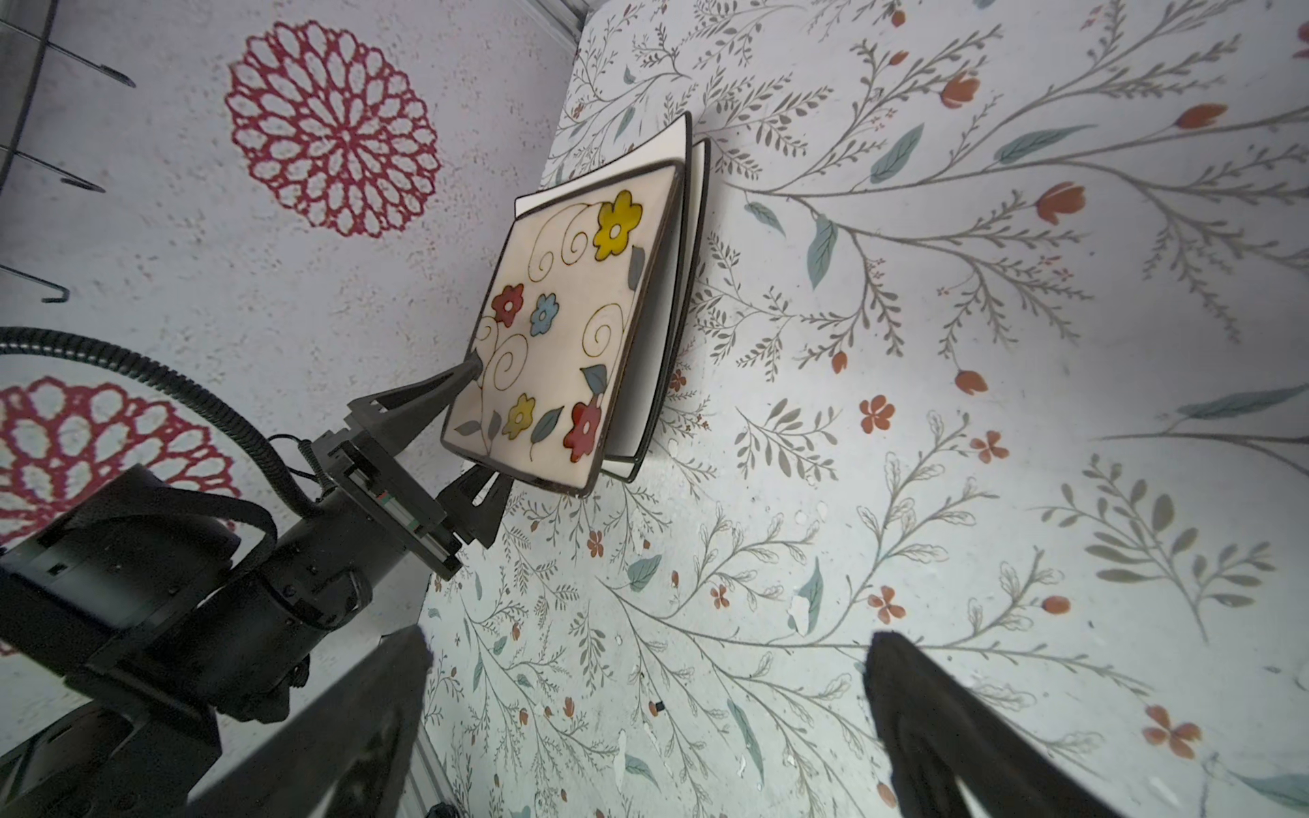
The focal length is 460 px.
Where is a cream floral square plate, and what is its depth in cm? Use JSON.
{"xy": [529, 418], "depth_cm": 33.4}
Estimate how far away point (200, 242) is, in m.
0.385
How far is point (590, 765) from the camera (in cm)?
29.6
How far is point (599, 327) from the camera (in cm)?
30.6
